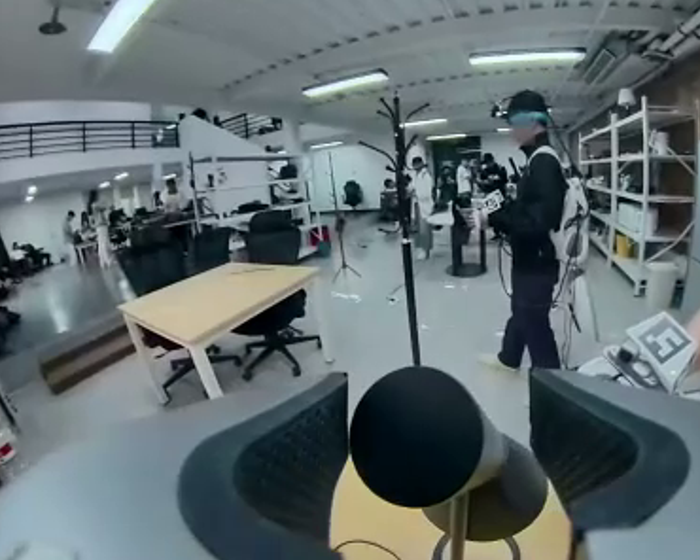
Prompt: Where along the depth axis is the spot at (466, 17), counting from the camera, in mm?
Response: Its depth is about 1875 mm.

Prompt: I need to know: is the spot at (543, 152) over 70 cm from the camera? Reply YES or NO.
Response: YES

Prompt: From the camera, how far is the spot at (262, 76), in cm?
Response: The depth is 333.1 cm.

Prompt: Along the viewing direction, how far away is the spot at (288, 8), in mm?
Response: Around 1892 mm.

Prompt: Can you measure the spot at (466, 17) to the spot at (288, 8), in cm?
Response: The distance is about 166.4 cm.

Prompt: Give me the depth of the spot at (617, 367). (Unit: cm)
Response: Maybe 25.9 cm.

